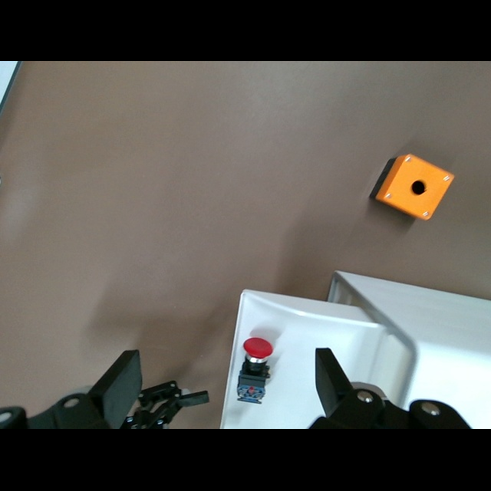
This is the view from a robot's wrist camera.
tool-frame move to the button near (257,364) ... 2.5 cm right, then 11.1 cm down, then 19.4 cm forward
